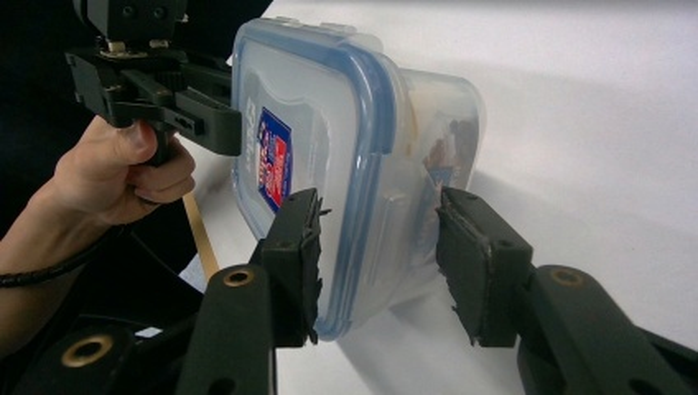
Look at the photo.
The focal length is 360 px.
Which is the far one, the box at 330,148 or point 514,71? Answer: Point 514,71.
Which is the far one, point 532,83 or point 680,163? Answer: Point 532,83.
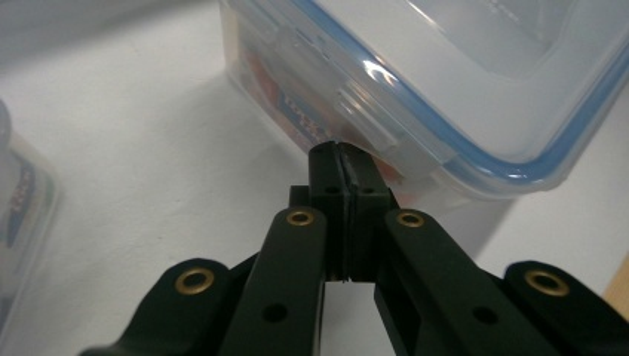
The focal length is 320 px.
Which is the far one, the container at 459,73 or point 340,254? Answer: The container at 459,73.
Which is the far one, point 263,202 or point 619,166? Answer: Point 619,166.
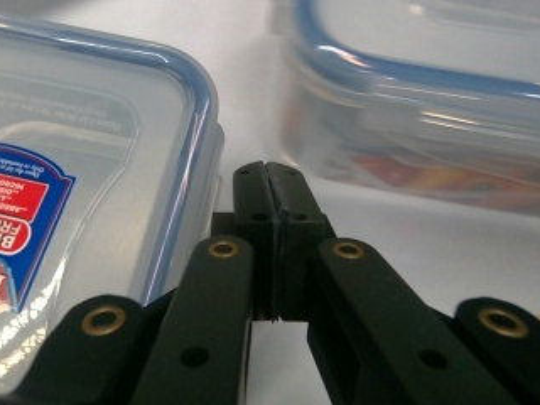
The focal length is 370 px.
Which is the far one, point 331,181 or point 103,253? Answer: Point 331,181.
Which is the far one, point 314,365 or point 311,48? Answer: Point 314,365.
